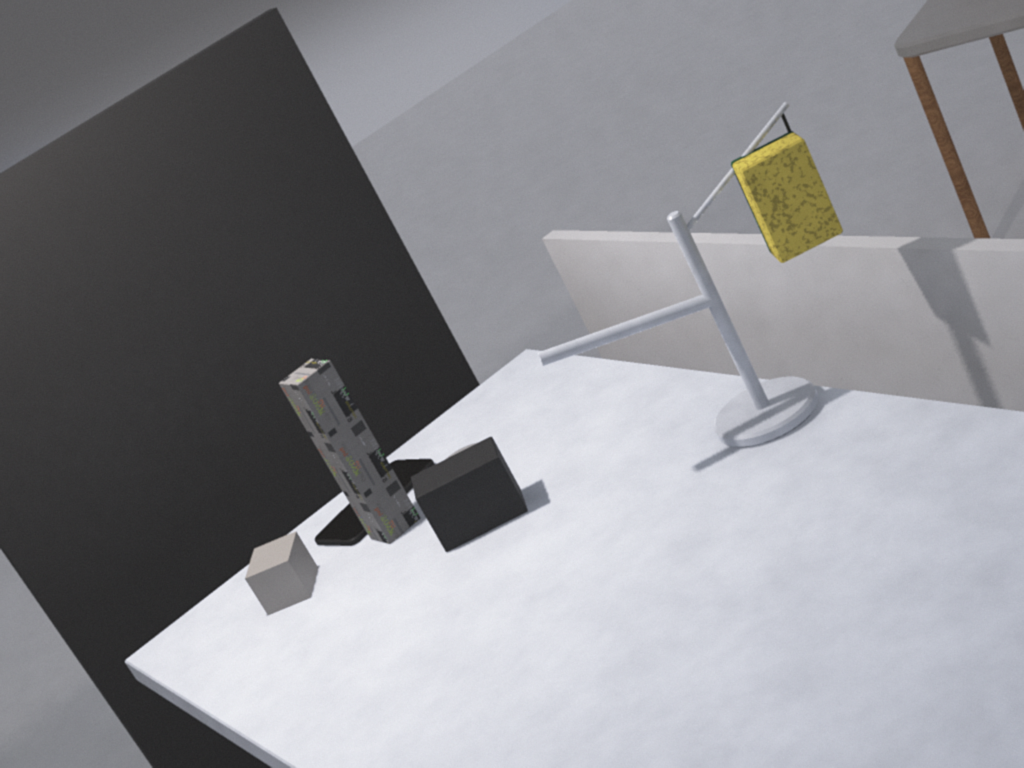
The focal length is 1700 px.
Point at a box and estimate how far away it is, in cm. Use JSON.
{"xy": [350, 450], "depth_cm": 177.2}
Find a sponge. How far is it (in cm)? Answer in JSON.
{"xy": [787, 196], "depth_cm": 155.3}
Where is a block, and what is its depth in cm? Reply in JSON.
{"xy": [468, 494], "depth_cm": 170.9}
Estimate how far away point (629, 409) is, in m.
1.824
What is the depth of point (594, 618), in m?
1.490
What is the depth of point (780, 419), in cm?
161.8
